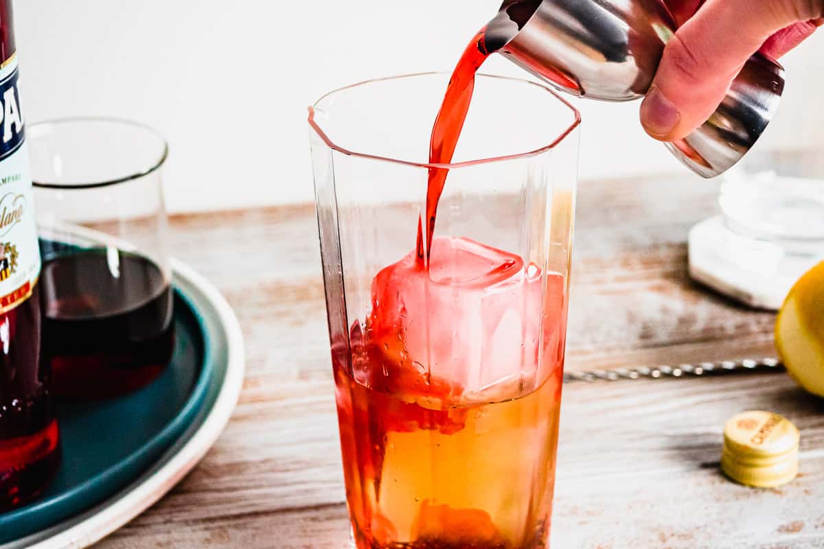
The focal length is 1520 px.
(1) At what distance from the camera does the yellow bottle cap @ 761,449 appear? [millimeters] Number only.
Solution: 518
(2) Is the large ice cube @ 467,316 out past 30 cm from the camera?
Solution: yep
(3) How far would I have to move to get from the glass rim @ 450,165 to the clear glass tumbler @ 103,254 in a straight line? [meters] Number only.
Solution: 0.210
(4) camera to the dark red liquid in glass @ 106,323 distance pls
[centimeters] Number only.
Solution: 56.1
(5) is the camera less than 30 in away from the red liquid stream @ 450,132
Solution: yep
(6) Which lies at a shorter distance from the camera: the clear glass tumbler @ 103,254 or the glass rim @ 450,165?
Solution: glass rim
